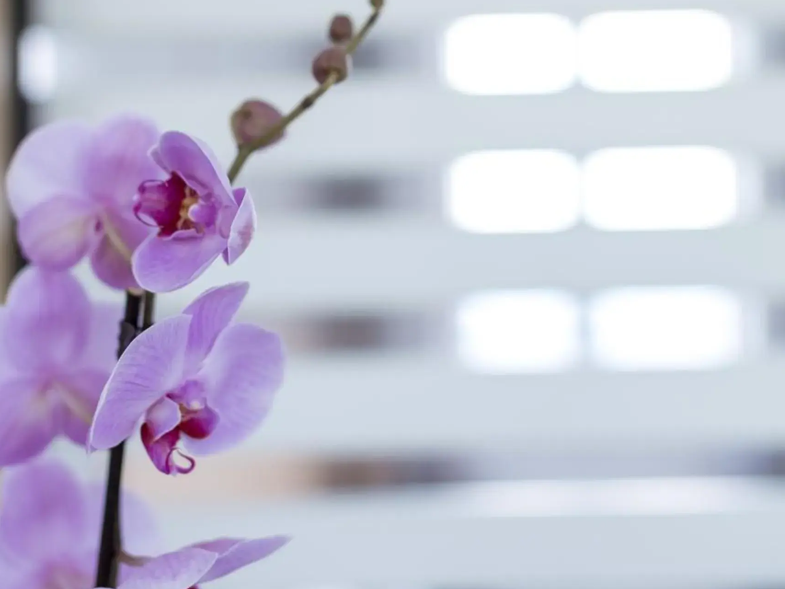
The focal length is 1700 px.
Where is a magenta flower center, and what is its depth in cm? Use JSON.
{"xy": [184, 426], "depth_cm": 52.7}
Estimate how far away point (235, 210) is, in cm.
51.8
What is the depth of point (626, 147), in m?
0.801
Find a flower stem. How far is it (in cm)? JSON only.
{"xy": [110, 560], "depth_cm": 54.6}
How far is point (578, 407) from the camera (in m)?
0.794
